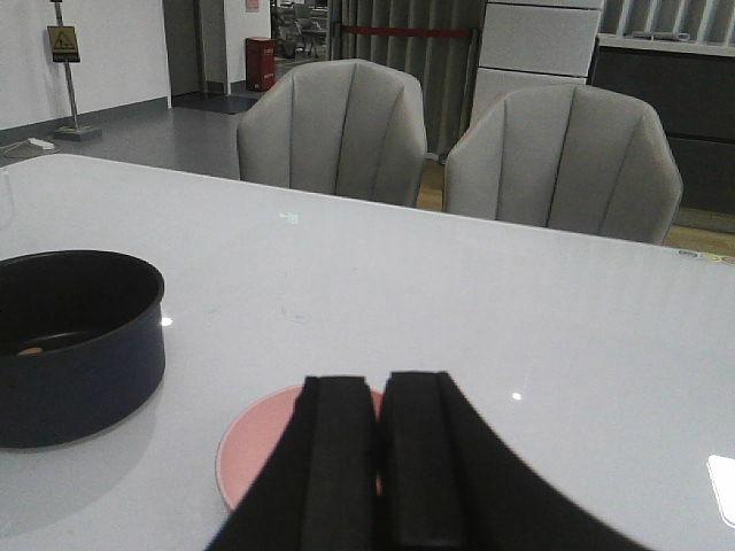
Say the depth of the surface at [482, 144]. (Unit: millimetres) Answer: 1293 mm
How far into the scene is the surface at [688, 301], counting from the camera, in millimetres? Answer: 701 mm
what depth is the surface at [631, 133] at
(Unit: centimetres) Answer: 123.7 cm
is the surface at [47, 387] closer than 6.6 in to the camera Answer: no
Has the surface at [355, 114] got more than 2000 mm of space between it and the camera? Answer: no
